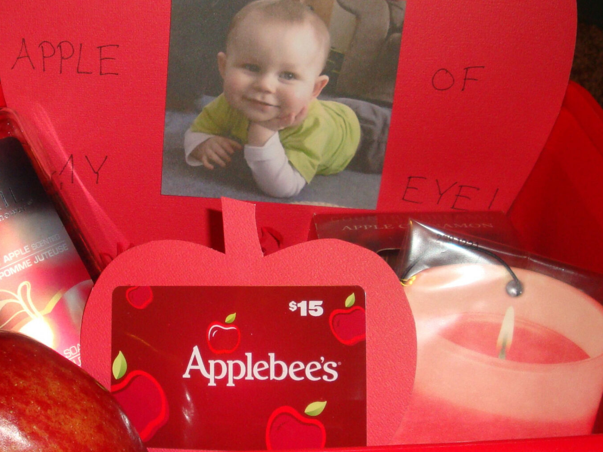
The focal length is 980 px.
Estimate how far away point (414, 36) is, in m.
0.367
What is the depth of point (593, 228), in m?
0.357
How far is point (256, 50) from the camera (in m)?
0.371
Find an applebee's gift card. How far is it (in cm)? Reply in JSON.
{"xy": [241, 365], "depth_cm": 32.5}
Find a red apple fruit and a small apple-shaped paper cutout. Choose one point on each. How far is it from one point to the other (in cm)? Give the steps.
Red apple fruit: pixel (6, 405), depth: about 27.9 cm
Small apple-shaped paper cutout: pixel (271, 272), depth: about 33.6 cm
Offset across the image: about 8.5 cm
Depth offset = 33.6 - 27.9 = 5.7 cm
Distance = sqrt(offset across the image^2 + depth offset^2) = sqrt(8.5^2 + 5.7^2) = 10.2 cm
